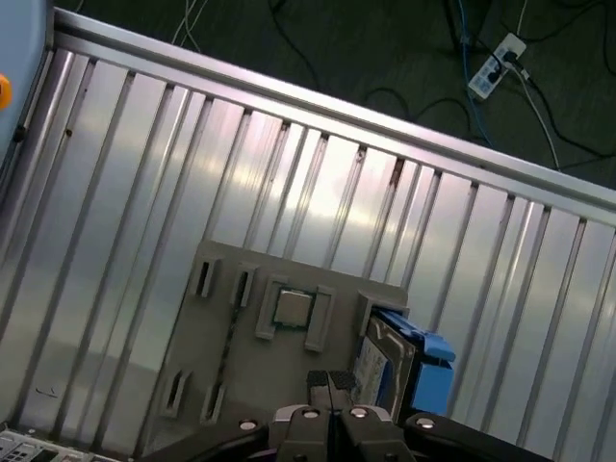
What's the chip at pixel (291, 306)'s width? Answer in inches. 1.3 inches
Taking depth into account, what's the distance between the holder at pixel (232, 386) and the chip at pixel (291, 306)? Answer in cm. 9.5 centimetres
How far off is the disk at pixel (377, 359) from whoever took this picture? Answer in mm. 281 millimetres
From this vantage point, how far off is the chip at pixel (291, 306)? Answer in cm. 35.5 centimetres
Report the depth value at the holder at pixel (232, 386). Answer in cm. 36.1 centimetres
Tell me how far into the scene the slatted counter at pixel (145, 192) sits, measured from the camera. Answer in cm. 37.0 centimetres
